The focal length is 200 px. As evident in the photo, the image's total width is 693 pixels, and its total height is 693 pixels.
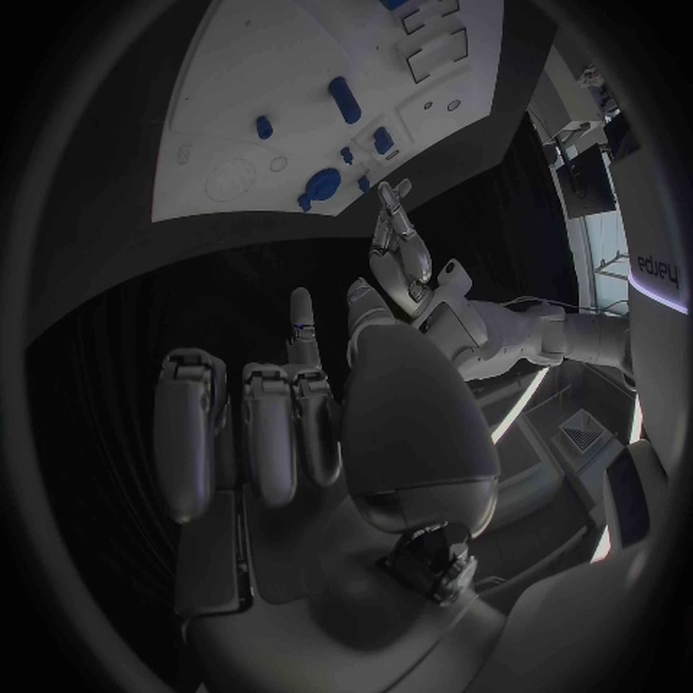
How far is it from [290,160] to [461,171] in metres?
0.542

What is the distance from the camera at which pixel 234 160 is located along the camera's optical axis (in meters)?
0.153

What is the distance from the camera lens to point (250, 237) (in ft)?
1.085

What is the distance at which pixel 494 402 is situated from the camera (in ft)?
6.247

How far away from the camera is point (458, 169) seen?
1.369 ft

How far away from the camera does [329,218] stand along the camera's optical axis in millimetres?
445

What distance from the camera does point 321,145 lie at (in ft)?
0.642

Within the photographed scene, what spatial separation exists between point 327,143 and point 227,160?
125 mm

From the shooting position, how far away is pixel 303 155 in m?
0.200

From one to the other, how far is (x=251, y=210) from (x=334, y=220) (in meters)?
0.262

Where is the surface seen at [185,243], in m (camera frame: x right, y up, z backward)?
(-0.240, 0.126, -0.221)

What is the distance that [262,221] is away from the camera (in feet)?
1.001

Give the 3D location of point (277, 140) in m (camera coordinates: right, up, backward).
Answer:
(-0.070, 0.179, -0.158)

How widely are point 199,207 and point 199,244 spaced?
9.1 cm

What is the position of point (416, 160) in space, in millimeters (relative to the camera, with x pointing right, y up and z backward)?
(159, 318, -325)

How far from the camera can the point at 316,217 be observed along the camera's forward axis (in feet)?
1.333

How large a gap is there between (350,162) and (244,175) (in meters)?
0.146

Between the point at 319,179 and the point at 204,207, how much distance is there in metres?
0.169
